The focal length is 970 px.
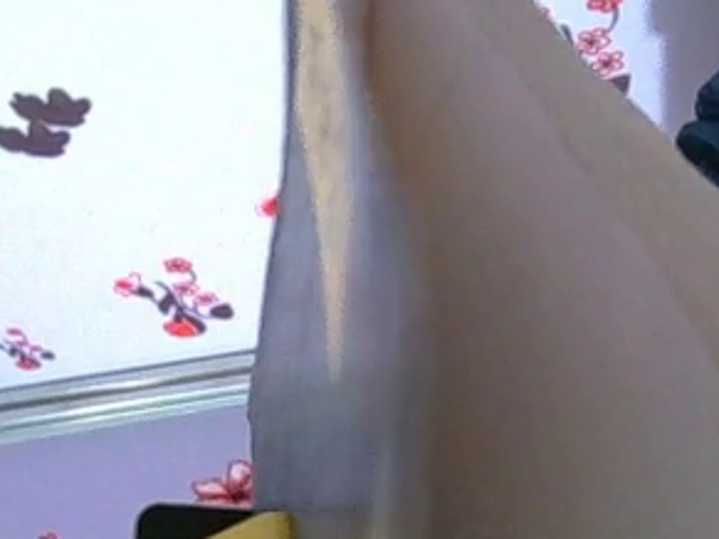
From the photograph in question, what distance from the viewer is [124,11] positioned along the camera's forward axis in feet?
1.657

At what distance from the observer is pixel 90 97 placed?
554mm

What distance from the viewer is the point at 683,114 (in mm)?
602

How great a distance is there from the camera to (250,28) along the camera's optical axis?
1.709 ft

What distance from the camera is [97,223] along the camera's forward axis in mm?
654

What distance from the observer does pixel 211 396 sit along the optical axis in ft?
2.744

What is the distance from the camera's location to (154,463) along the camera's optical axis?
82.4 centimetres

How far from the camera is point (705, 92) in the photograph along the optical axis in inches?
15.56

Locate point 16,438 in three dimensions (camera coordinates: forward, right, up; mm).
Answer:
(849, -300, -150)

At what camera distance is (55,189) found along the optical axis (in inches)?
24.39

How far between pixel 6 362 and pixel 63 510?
0.133 metres

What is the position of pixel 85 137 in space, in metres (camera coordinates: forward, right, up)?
(0.582, -0.158, 0.074)

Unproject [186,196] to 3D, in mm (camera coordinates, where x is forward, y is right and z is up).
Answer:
(639, -110, 45)
